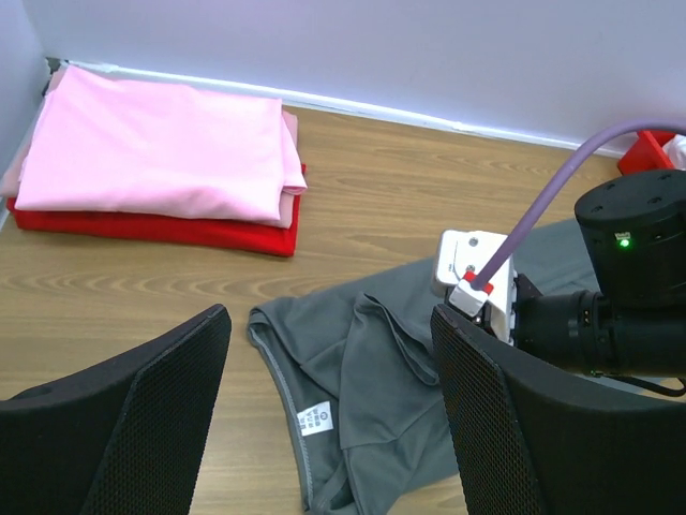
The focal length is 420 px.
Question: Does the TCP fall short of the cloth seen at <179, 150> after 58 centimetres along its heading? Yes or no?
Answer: no

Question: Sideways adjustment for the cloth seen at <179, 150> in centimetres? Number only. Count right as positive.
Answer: -16.5

